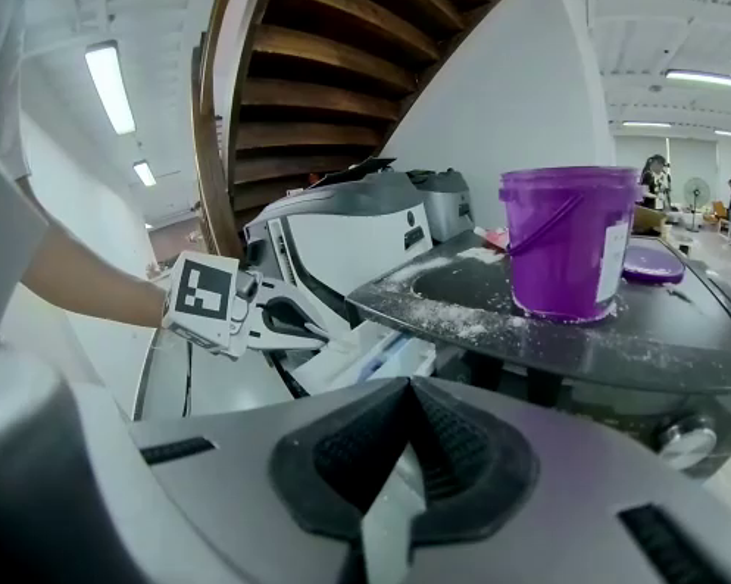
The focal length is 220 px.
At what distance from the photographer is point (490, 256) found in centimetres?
41.4

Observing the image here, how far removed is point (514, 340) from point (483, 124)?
1.580 meters

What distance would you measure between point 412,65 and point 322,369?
73.30 inches

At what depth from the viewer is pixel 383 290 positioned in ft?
1.279

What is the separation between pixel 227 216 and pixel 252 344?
146.8 centimetres

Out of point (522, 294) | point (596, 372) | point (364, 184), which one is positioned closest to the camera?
point (596, 372)

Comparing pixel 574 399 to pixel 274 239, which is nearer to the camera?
pixel 574 399

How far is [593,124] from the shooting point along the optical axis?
62.9cm

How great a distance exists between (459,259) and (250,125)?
1398 millimetres

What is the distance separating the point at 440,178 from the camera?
42.77 inches

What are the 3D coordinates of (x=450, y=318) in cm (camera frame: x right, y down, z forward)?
(10.5, 3.5, 26.1)

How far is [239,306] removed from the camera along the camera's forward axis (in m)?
0.241

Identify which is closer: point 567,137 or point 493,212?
point 567,137

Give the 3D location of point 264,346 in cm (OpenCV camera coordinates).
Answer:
(-12.2, 6.6, 26.3)

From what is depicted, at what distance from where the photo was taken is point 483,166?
4.039 feet

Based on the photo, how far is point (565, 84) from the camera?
2.026ft

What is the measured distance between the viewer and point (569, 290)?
170 mm

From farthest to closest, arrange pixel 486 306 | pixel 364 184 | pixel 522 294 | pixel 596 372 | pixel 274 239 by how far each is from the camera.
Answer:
pixel 274 239, pixel 364 184, pixel 486 306, pixel 522 294, pixel 596 372

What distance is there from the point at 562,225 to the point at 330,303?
63.0 centimetres

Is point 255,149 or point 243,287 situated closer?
point 243,287

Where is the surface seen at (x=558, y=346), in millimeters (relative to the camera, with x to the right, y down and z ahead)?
(183, 59, 165)

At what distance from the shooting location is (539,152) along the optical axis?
0.936m

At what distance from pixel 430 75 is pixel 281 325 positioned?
1861mm
